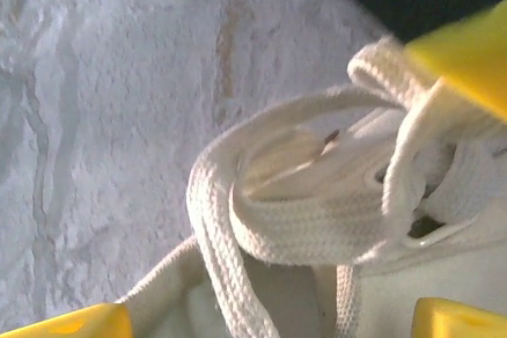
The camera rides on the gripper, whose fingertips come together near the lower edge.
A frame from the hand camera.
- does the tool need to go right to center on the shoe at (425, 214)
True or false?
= True.
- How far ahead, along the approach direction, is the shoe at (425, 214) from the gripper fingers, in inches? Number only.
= 0.9
